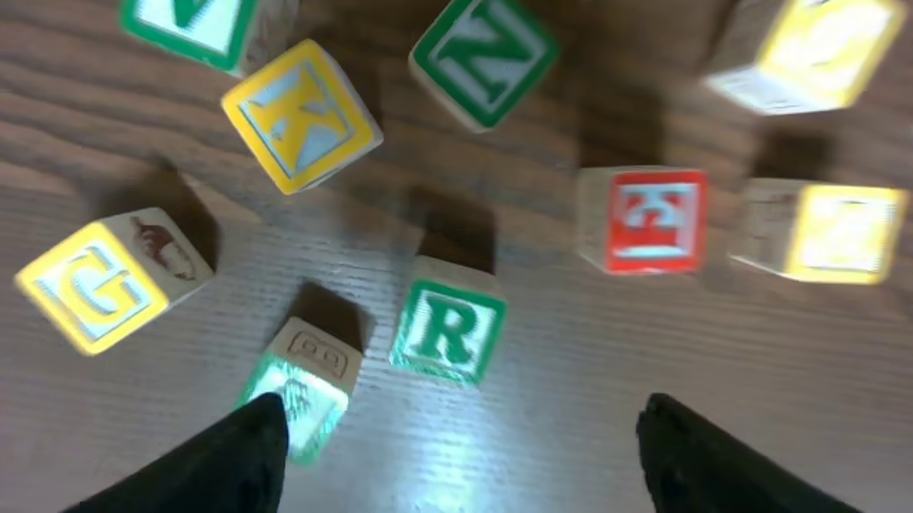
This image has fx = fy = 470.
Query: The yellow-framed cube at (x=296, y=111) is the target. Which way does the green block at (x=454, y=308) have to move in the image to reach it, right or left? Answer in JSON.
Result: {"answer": "left"}
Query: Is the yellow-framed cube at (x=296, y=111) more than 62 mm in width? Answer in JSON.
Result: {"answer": false}
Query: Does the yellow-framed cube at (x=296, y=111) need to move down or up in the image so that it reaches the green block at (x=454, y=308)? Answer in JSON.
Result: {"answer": "down"}
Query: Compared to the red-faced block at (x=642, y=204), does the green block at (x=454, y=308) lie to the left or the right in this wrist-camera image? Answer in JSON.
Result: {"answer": "left"}
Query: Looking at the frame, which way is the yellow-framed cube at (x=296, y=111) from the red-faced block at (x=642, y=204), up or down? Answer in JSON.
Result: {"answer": "up"}
